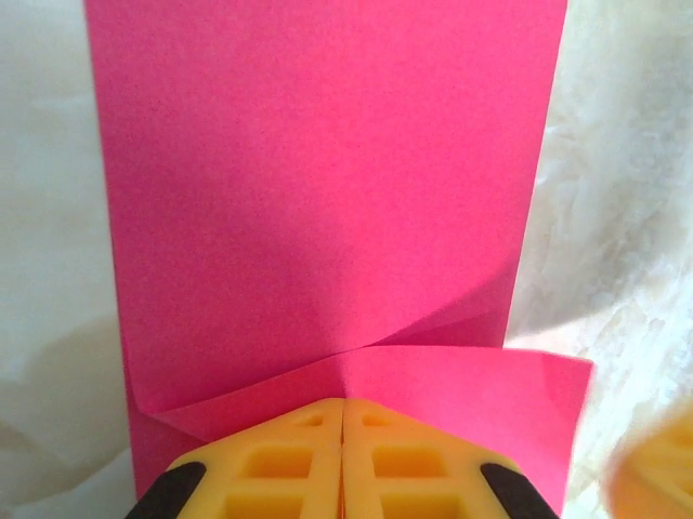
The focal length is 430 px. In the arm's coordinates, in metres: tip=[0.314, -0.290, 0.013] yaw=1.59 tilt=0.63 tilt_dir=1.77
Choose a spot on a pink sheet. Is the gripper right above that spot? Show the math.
Pink sheet: pixel (321, 162)
Where the gripper would land: (342, 417)
Gap right in the image ≈ -0.005 m
Gap up in the image ≈ 0.055 m
Image right, in the arm's axes = (cos(yaw), sin(yaw)) = (cos(1.59), sin(1.59)) = (-0.019, 1.000)
Image up, in the arm's axes = (-sin(yaw), cos(yaw)) = (-1.000, -0.019)
Move = gap right × image right + gap up × image up = -0.005 × (-0.019, 1.000) + 0.055 × (-1.000, -0.019) = (-0.055, -0.006) m
Target = tip + move = (0.314, -0.290) + (-0.055, -0.006) = (0.259, -0.296) m
Length of the move = √((-0.055)² + (-0.006)²) = 0.055 m
Lined up (within 0.02 m)? 0.055 ≥ 0.02, so no
